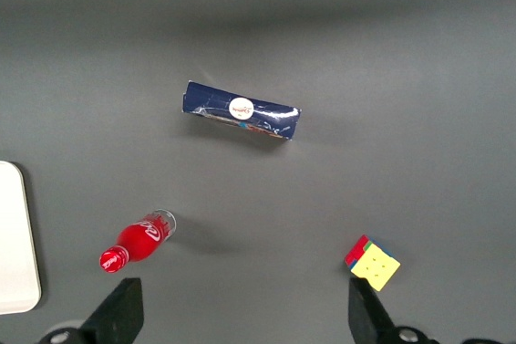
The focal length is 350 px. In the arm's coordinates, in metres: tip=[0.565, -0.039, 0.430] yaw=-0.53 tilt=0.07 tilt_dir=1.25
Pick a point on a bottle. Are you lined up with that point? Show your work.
Bottle: at (139, 240)
Where the gripper would land: (264, 180)
Offset right in the picture ≈ -0.169 m
Offset up in the picture ≈ -0.066 m
Picture right, in the arm's axes = (cos(yaw), sin(yaw)) = (cos(-0.53), sin(-0.53)) = (0.863, -0.506)
Picture up, in the arm's axes = (-sin(yaw), cos(yaw)) = (0.506, 0.863)
Move = offset right × picture right + offset up × picture up = -0.169 × (0.863, -0.506) + (-0.066) × (0.506, 0.863) = (-0.179, 0.029) m
New position = tip + move = (0.565, -0.039) + (-0.179, 0.029) = (0.386, -0.010) m
Distance to move = √((-0.179)² + 0.029²) = 0.181 m
Lined up (within 0.02 m)? 0.181 ≥ 0.02, so no
